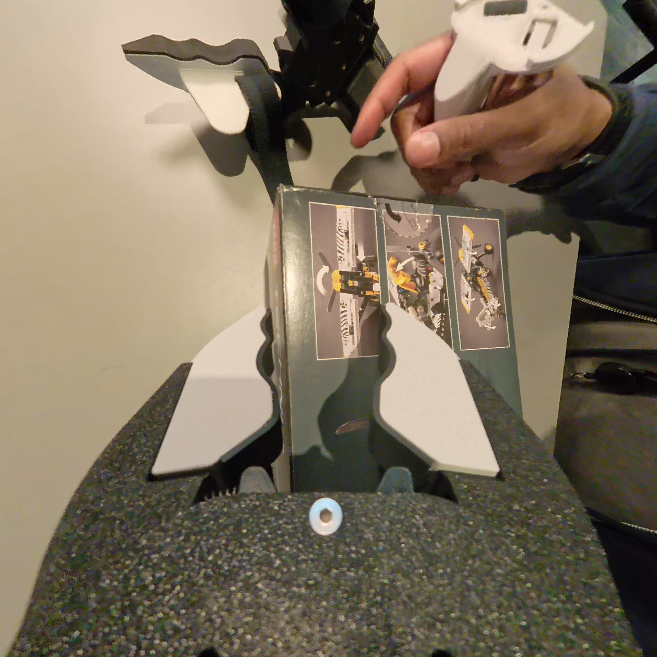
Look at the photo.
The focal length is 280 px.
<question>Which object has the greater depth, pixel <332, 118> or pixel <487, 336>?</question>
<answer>pixel <332, 118></answer>
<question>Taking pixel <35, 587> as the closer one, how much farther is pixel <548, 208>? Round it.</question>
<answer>16 centimetres</answer>
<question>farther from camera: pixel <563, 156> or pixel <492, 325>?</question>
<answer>pixel <563, 156></answer>
